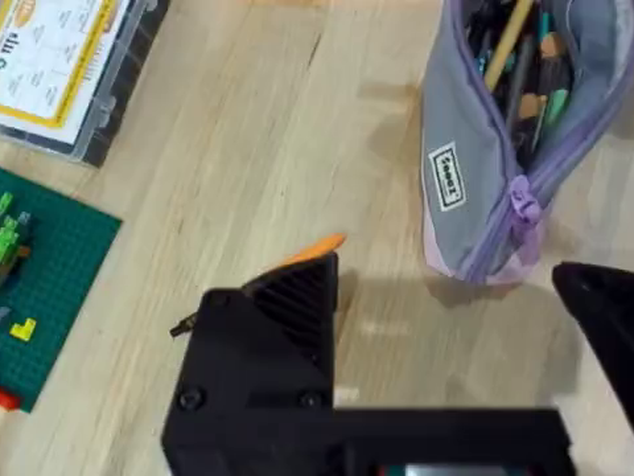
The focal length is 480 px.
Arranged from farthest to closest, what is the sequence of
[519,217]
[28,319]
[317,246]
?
[28,319]
[317,246]
[519,217]

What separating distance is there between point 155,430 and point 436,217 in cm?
25.3

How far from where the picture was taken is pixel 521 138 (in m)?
0.317

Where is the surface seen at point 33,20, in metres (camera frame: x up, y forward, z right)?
(0.173, 0.396, -0.225)

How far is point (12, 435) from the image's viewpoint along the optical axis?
1.226 ft

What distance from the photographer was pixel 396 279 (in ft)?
1.133

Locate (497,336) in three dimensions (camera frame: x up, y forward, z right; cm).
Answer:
(-6.8, 32.6, 12.4)

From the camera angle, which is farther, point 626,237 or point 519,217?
point 626,237

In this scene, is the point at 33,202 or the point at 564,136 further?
the point at 33,202

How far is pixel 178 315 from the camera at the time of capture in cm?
36.9

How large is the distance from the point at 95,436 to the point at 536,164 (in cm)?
35.6

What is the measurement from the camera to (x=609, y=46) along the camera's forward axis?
0.275m

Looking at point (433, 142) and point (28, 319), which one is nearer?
point (433, 142)

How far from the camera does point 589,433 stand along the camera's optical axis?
305 mm

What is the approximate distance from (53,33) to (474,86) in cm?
33.0

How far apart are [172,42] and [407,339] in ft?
1.018

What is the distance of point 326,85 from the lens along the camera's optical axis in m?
0.383

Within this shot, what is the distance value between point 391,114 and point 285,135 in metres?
0.084

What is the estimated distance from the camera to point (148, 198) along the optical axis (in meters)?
0.391

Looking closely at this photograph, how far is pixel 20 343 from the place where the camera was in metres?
0.384

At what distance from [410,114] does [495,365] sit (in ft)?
0.635

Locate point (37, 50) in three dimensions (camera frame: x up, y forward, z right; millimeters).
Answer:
(147, 390, -219)

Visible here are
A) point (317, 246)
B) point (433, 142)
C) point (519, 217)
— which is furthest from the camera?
point (317, 246)
